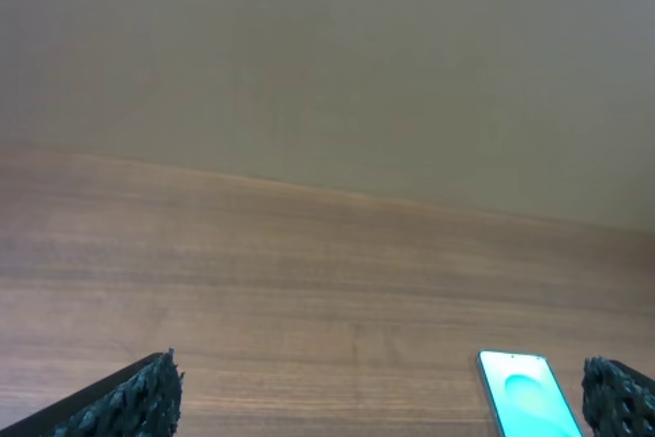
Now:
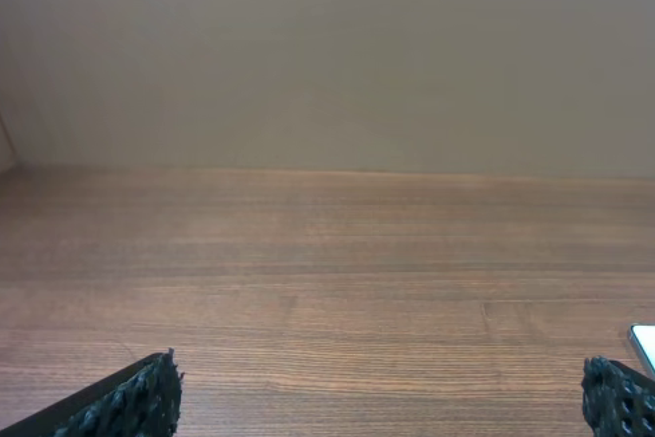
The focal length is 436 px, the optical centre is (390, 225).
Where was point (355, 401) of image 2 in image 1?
[216, 420]
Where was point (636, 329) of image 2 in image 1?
[483, 354]
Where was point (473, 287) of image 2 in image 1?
[347, 308]
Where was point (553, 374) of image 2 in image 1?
[407, 395]
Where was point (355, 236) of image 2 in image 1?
[238, 247]
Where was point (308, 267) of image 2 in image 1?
[184, 277]
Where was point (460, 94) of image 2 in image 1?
[358, 117]
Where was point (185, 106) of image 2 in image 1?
[59, 84]
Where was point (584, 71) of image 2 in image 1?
[471, 114]
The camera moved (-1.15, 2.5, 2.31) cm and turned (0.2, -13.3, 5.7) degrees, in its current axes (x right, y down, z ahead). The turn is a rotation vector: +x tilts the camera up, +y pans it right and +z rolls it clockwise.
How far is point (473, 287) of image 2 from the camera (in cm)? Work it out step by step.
Same point in image 1: (347, 308)
Lens distortion: small
Corrected for the turn = (347, 308) rotated by (-0.2, 13.3, -5.7) degrees = (457, 309)
Parallax in y = 309 - 287 = 22 px
Pixels from centre = 309 - 225 = 84 px
Depth = (focal length * move down - pixels from centre * move ahead) / parallax = (436 * 2.5 - 84 * 2.31) / 22 = (1090 - 194.04) / 22 = 895.96 / 22 = 40.7 cm
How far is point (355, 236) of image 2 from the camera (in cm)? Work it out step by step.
Same point in image 1: (238, 247)
Lens distortion: small
Corrected for the turn = (238, 247) rotated by (-0.2, 13.3, -5.7) degrees = (347, 257)
Parallax in y = 257 - 236 = 21 px
Pixels from centre = 257 - 225 = 32 px
Depth = (focal length * move down - pixels from centre * move ahead) / parallax = (436 * 2.5 - 32 * 2.31) / 21 = (1090 - 73.92) / 21 = 1016.08 / 21 = 48.4 cm
